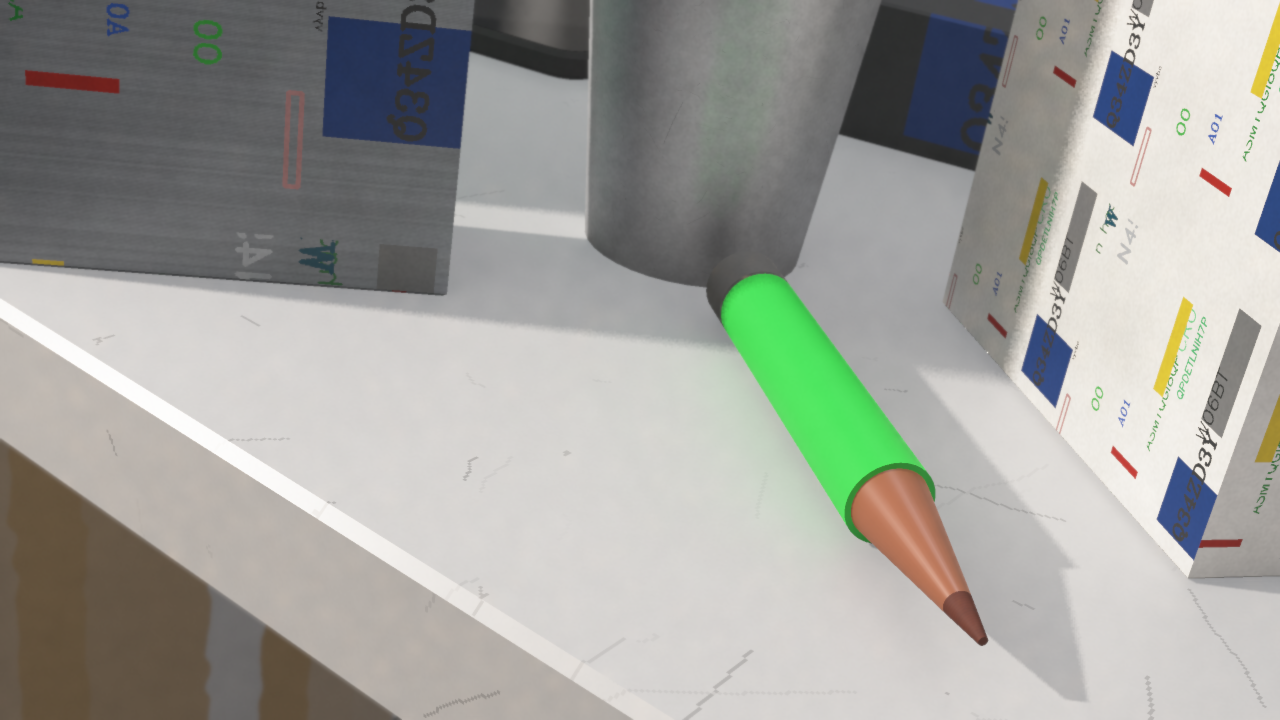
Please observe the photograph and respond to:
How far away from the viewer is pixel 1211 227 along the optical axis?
0.251 m

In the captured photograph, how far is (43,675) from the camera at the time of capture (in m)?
1.128

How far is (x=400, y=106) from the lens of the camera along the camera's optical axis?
11.46 inches

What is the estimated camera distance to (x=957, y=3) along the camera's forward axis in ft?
1.402

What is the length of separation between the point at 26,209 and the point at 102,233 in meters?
0.014

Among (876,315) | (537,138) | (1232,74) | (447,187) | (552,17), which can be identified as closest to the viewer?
(1232,74)

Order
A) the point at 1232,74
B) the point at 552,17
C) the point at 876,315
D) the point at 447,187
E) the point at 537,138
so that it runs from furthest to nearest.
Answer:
the point at 552,17 → the point at 537,138 → the point at 876,315 → the point at 447,187 → the point at 1232,74

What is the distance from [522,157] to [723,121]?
0.087 m

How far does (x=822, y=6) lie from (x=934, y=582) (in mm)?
124

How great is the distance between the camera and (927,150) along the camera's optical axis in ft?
1.400

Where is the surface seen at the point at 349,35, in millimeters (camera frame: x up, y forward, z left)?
(58, 284, 52)

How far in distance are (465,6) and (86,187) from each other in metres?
0.078

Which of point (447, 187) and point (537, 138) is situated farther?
point (537, 138)

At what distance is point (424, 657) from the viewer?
0.234 m

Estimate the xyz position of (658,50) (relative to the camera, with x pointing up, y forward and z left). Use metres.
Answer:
(0.060, 0.308, -0.004)

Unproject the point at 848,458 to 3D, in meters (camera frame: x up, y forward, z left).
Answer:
(-0.016, 0.251, -0.033)

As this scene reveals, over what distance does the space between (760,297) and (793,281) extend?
0.047 meters

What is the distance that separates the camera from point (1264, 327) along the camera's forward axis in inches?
9.36

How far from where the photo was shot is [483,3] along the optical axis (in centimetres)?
47.3

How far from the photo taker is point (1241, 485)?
0.815 feet

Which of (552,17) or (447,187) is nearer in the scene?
(447,187)

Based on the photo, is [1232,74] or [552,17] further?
[552,17]

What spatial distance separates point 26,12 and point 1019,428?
0.193m
